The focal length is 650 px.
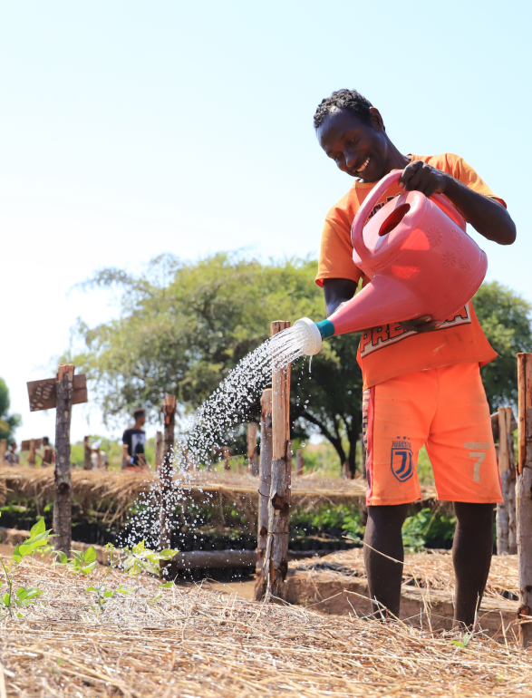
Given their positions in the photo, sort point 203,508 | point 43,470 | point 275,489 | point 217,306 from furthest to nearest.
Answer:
1. point 217,306
2. point 43,470
3. point 203,508
4. point 275,489

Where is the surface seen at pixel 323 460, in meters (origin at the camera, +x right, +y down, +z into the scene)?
(2.03, 3.97, 23.06)

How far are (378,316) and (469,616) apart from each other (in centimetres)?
111

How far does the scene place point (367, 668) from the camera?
158cm

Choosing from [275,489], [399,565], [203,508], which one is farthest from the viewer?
[203,508]

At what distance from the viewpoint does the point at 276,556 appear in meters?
3.63

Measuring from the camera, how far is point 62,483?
5078 millimetres

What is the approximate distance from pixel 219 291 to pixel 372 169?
1415cm

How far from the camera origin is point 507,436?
5898 millimetres

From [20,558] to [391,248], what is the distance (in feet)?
5.18

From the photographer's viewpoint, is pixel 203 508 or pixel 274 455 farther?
pixel 203 508

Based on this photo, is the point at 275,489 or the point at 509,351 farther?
the point at 509,351

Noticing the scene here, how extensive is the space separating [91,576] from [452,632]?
5.56ft

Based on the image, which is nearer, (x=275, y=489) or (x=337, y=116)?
(x=337, y=116)

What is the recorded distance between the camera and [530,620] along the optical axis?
259cm

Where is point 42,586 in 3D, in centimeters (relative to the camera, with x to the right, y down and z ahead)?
(-93, 98, 269)

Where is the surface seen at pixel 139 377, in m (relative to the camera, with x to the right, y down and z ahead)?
(-3.00, 0.67, 15.34)

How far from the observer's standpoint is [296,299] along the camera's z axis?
17422 millimetres

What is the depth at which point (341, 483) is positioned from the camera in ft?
25.7

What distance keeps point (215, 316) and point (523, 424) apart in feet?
44.6

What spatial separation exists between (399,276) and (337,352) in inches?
506

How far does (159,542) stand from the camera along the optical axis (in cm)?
568

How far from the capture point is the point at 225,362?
15.3 metres
